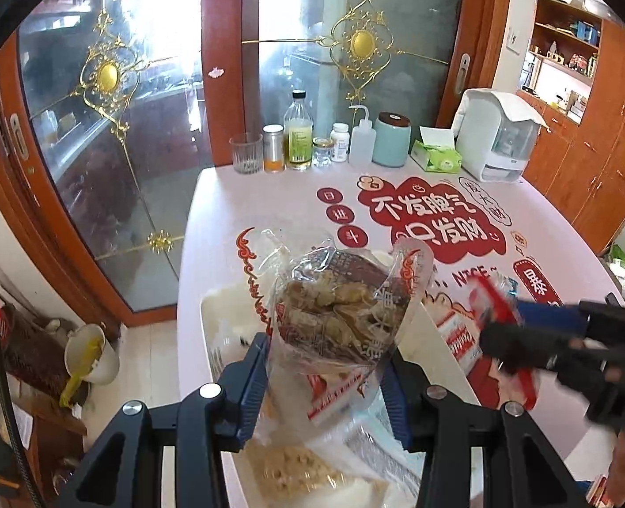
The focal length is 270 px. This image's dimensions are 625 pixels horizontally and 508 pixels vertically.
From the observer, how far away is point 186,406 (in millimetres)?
63

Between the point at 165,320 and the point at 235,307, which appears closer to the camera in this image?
the point at 235,307

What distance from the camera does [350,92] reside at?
0.639 metres

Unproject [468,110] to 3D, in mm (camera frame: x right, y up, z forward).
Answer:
(469, 449, 646)

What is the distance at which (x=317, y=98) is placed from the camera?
24.94 inches

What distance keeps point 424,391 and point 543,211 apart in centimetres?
95.5

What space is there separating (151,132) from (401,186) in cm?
67.2

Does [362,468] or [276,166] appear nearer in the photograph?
[362,468]

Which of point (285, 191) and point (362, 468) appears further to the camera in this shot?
point (285, 191)

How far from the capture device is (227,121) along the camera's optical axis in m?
0.590

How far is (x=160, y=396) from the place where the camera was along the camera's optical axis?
2.888 ft

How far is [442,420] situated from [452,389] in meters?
0.243

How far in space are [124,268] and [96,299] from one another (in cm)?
24.8

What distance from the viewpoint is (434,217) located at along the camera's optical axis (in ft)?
1.839

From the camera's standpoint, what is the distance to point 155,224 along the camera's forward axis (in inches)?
30.94

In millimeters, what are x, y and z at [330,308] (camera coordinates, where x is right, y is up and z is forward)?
(7, -20, 98)

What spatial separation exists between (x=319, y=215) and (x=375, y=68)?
0.456 meters

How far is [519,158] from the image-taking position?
0.650 meters

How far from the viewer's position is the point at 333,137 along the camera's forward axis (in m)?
0.657

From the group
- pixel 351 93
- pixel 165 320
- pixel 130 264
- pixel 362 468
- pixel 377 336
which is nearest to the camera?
pixel 377 336

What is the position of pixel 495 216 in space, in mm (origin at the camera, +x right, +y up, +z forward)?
(478, 106, 592)

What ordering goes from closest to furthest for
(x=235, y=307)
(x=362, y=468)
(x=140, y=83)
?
(x=362, y=468)
(x=235, y=307)
(x=140, y=83)

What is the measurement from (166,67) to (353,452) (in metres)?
0.800
